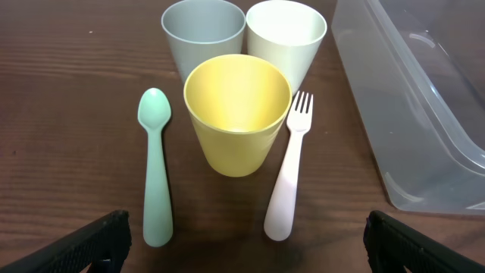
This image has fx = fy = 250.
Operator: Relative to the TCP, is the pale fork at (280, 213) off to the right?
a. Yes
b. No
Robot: a. Yes
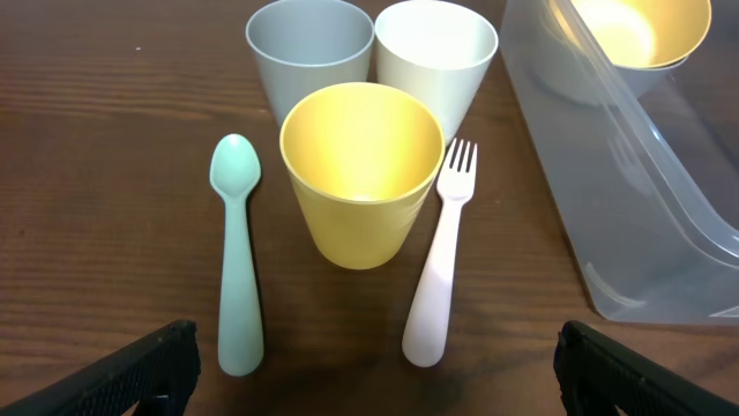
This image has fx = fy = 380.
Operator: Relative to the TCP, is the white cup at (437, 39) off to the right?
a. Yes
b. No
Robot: a. Yes
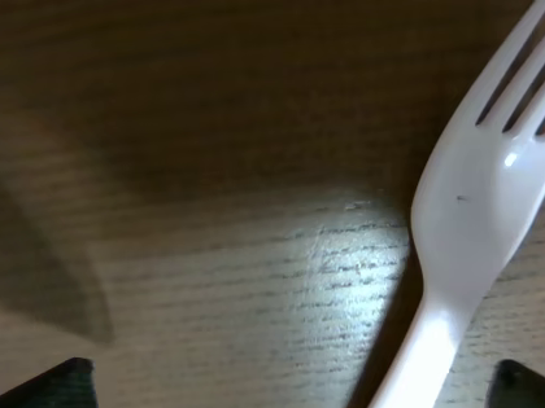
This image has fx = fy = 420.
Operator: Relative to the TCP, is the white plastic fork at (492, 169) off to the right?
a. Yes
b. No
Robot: a. Yes
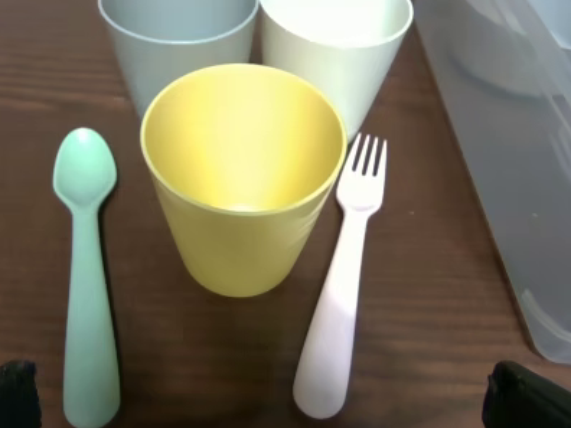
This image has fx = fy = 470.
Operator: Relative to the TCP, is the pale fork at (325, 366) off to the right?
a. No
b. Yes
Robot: b. Yes
